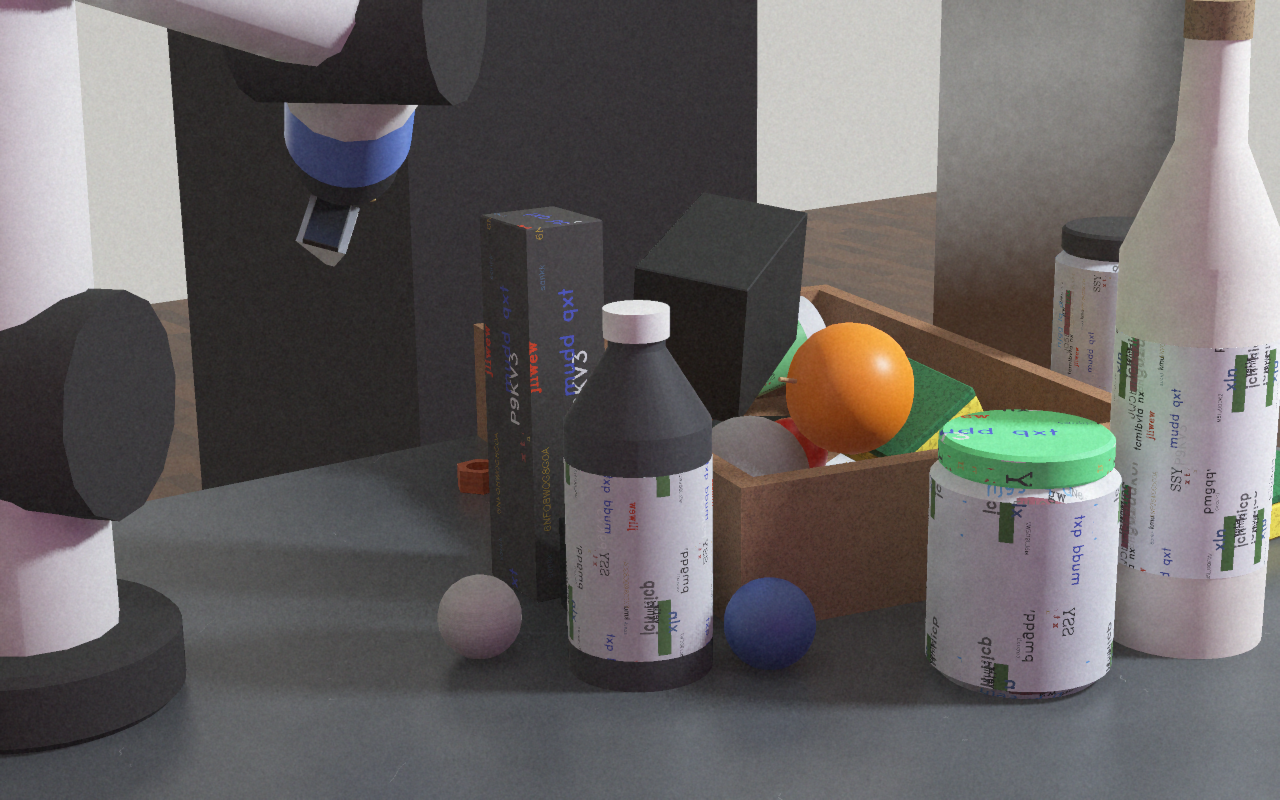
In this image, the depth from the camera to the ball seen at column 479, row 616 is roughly 91.6 cm.
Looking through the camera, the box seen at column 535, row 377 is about 97.5 cm away.
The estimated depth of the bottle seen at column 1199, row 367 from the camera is 88.9 cm.
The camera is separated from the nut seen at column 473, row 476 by 117.5 cm.
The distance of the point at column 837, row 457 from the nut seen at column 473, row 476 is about 22.7 cm.
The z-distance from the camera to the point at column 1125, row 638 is 94.1 cm.
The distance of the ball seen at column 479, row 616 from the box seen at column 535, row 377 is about 12.8 cm.
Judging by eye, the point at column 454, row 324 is 221.3 cm from the camera.
